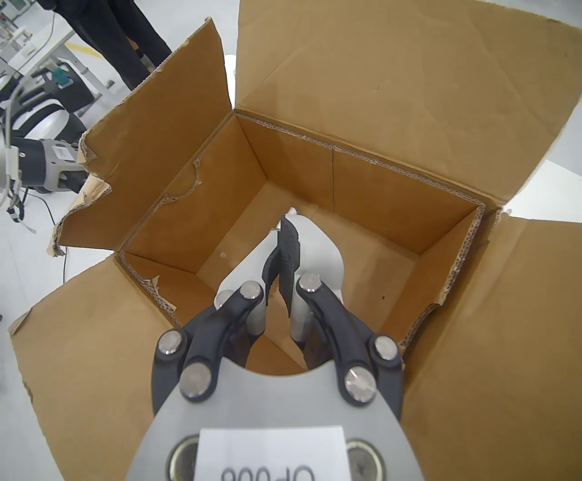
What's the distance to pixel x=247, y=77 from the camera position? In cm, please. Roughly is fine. 25 cm.
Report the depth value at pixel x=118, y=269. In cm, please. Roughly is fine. 22 cm.
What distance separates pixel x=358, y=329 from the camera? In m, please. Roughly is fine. 0.07 m.
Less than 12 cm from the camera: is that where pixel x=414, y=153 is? No.
